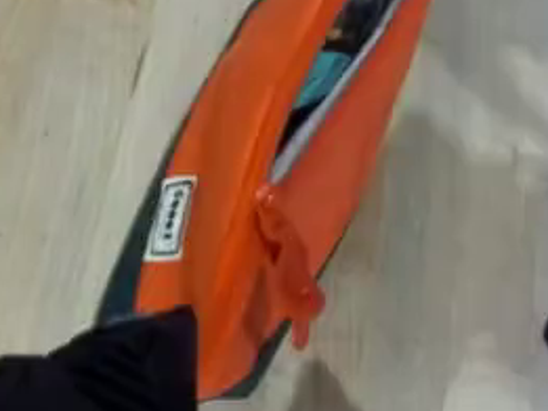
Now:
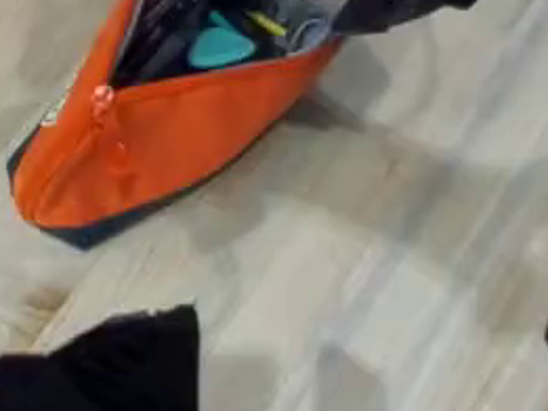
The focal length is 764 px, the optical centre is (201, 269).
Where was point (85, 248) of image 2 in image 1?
[240, 394]
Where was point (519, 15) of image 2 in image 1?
out of view
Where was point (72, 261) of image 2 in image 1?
out of view
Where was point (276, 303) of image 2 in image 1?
[477, 363]
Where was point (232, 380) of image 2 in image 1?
out of view
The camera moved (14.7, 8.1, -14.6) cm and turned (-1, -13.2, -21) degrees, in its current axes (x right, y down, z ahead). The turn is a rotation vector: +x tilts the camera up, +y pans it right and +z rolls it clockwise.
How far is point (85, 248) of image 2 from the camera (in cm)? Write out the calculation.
Match in image 1: (240, 394)
Lens distortion: small
Corrected for the turn = (240, 394) rotated by (1, 13.2, 21) degrees = (370, 423)
Disparity in x = 370 − 85 = 285 px
Pixels from centre = 370 − 201 = 169 px
Depth = (focal length × move right − pixels from centre × move ahead) ÷ disparity = (764 × 14.7 − 169 × (-14.6)) ÷ 285 = (11230.8 − (-2467.4)) ÷ 285 = 13698.2 ÷ 285 = 48.1 cm
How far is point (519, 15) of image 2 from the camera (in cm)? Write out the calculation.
Match in image 1: out of view, so can't triangulate
Depth by eye ≈ 54.7 cm
